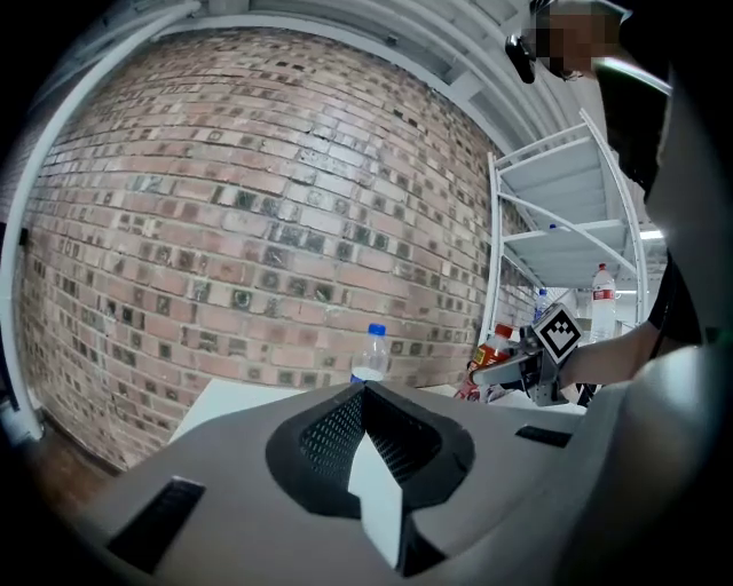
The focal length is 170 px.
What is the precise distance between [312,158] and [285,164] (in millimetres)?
79

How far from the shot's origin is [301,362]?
1.371 feet

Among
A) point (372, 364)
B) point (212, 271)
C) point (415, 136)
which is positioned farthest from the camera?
point (415, 136)

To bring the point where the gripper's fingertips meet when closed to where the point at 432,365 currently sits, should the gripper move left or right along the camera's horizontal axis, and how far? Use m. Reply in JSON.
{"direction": "right", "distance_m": 0.233}

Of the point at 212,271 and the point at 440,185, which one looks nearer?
the point at 212,271

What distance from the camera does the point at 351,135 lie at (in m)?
0.465

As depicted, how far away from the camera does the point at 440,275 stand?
0.604 meters

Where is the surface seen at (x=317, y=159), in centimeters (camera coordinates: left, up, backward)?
(14.9, 38.4, -42.8)

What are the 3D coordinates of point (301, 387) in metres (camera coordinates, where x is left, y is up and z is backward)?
(0.181, -0.265, -0.415)

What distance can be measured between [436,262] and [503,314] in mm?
598

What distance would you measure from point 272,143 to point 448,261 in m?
0.710

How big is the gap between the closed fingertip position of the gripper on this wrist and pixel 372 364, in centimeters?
19.6

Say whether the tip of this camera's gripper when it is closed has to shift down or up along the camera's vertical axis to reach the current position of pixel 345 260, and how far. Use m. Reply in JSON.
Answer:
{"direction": "up", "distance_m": 0.134}

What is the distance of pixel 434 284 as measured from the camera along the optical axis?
0.593 m

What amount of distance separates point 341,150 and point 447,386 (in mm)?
945

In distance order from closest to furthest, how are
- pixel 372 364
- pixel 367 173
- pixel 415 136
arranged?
pixel 372 364, pixel 367 173, pixel 415 136

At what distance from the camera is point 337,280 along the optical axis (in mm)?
457

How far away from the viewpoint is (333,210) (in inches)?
17.72

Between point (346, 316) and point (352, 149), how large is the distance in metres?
0.529

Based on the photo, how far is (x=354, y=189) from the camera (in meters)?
0.473

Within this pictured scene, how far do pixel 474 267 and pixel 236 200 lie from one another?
0.884m

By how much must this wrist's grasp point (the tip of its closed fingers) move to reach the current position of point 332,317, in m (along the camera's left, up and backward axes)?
(0.103, -0.021, -0.342)

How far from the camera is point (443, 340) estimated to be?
2.030 ft

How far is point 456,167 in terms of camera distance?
2.177 feet

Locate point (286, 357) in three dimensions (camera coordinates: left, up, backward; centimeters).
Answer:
(20.9, -17.4, -40.2)

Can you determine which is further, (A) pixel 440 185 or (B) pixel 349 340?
(A) pixel 440 185

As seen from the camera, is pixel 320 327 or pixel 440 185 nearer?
pixel 320 327
